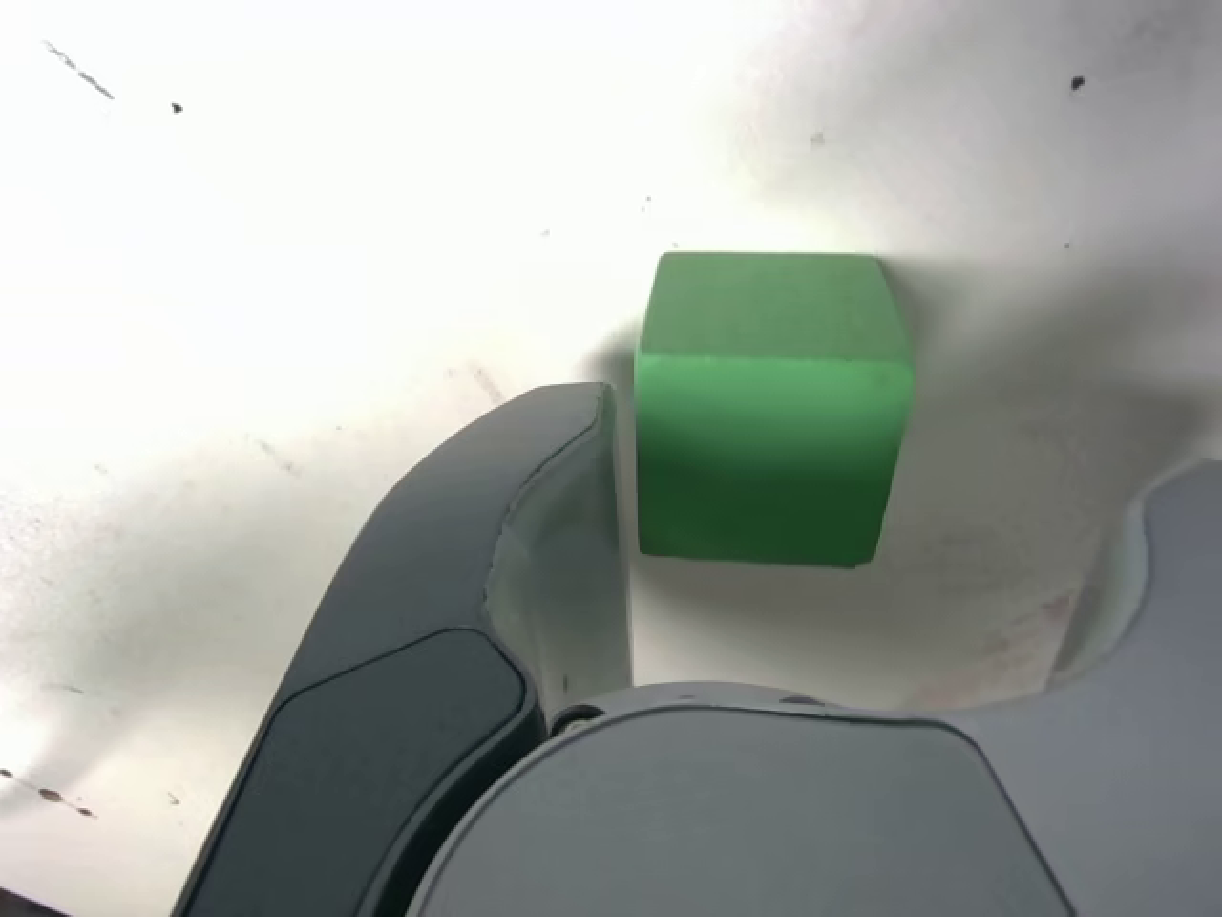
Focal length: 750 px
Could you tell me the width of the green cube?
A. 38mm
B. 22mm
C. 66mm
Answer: A
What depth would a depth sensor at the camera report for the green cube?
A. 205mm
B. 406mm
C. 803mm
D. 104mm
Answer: D
